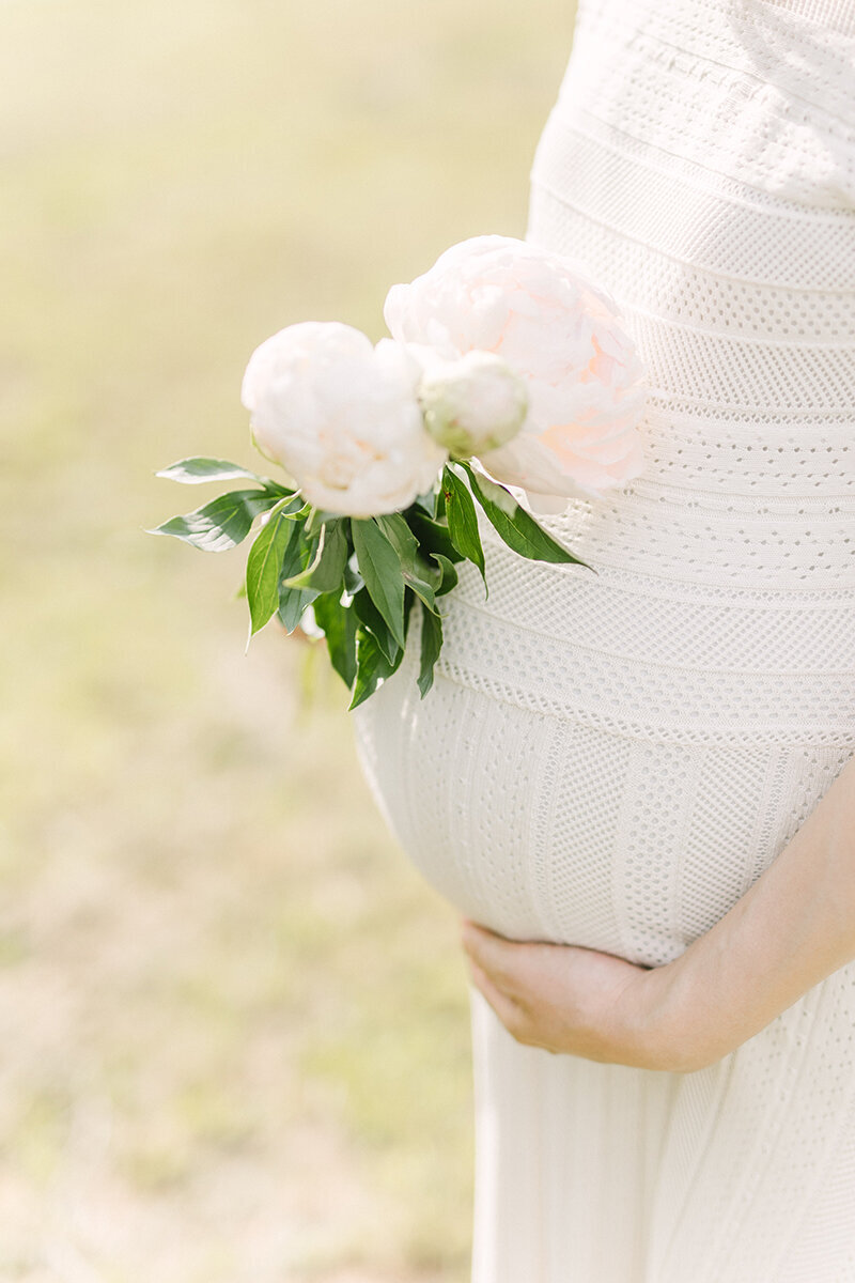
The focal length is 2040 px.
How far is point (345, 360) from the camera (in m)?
0.90
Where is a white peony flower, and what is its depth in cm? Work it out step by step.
Position in the image: (542, 354)
Endpoints: (452, 246), (624, 482)
Span in the image = √((624 − 452)² + (482 − 246)²) = 292 px
Physical span ≈ 14.0 cm
Distance from the camera = focal length × physical span ÷ span in the image = 2040 × 14.0 ÷ 292 = 97.8 cm
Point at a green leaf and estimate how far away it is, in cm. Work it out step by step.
Position in the image: (267, 570)
Endpoints: (251, 635), (277, 512)
Span in the image = √((277 − 251)² + (635 − 512)²) = 126 px
Physical span ≈ 6.2 cm
Distance from the camera = focal length × physical span ÷ span in the image = 2040 × 6.2 ÷ 126 = 100.4 cm
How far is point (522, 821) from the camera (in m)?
1.10
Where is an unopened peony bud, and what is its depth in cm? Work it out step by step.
Position in the image: (471, 403)
Endpoints: (419, 403), (527, 403)
Span in the image = 527 − 419 = 108 px
Physical span ≈ 4.7 cm
Distance from the camera = focal length × physical span ÷ span in the image = 2040 × 4.7 ÷ 108 = 88.8 cm
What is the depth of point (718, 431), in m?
1.06
